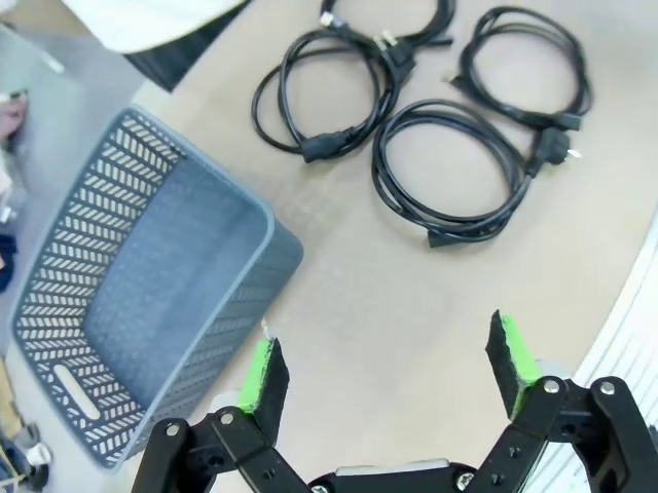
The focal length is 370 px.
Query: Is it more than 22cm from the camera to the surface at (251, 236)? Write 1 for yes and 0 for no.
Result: 1
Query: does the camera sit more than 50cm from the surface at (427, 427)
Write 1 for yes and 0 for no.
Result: 0
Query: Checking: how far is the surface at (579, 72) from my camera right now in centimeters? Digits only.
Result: 33.8
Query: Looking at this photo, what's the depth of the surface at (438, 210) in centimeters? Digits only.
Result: 36.4
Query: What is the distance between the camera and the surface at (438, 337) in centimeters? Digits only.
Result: 34.9
